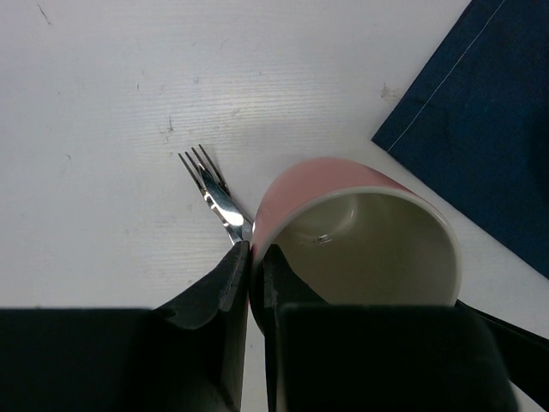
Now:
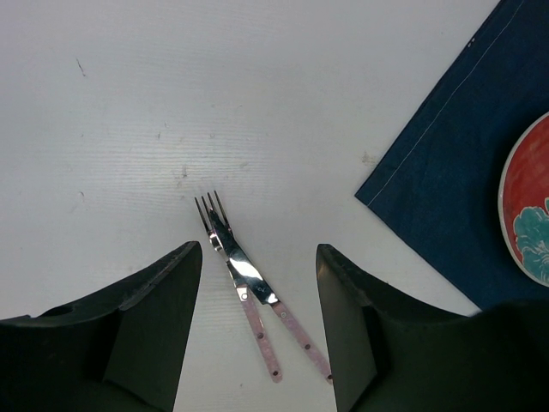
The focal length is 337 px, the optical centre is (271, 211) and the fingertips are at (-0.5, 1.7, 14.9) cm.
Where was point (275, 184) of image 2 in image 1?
[273, 132]
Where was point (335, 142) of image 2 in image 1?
[345, 75]
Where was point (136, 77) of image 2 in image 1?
[104, 18]
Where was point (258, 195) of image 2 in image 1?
[254, 146]
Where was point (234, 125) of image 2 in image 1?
[220, 65]
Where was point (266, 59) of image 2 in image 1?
out of view
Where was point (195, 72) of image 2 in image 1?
[169, 4]
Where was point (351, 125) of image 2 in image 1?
[365, 51]
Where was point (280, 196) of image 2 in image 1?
[279, 146]
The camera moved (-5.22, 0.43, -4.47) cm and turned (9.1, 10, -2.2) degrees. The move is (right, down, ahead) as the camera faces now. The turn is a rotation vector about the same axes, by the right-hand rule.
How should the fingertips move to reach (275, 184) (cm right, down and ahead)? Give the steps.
Match in image 1: (273, 132)
Lens distortion: small
With the camera's turn undone = (273, 132) rotated by (-9.1, -10, 2.2) degrees = (216, 185)
Parallax in x = 216 − 275 = -59 px
Pixels from centre = 216 − 271 = -55 px
Depth = (focal length × move right − pixels from centre × move ahead) / parallax = (337 × (-5.22) − (-55) × (-4.47)) / (-59) = (-1759.14 − 245.85) / (-59) = -2004.99 / (-59) = 34.0 cm
Right of the camera = (x − centre x) × depth / focal length = (275 − 271) × 34.0 / 337 = 0.4 cm
Down from the camera = (y − centre y) × depth / focal length = (184 − 211) × 34.0 / 337 = -2.7 cm
From the fingertips = (right, down, depth) − fingertips = (0.4, -2.7, 34.0) − (-0.5, 1.7, 14.9) = (0.9, -4.4, 19.1) cm
Is that point where the fingertips would close? no
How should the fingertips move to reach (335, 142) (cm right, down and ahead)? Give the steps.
Match in image 1: (345, 75)
Lens distortion: small
With the camera's turn undone = (345, 75) rotated by (-9.1, -10, 2.2) degrees = (287, 138)
Parallax in x = 287 − 335 = -48 px
Pixels from centre = 287 − 271 = 16 px
Depth = (focal length × move right − pixels from centre × move ahead) / parallax = (337 × (-5.22) − 16 × (-4.47)) / (-48) = (-1759.14 − (-71.52)) / (-48) = -1687.62 / (-48) = 35.2 cm
Right of the camera = (x − centre x) × depth / focal length = (335 − 271) × 35.2 / 337 = 6.7 cm
Down from the camera = (y − centre y) × depth / focal length = (142 − 211) × 35.2 / 337 = -7.2 cm
From the fingertips = (right, down, depth) − fingertips = (6.7, -7.2, 35.2) − (-0.5, 1.7, 14.9) = (7.2, -8.9, 20.3) cm
Is that point where the fingertips would close? no
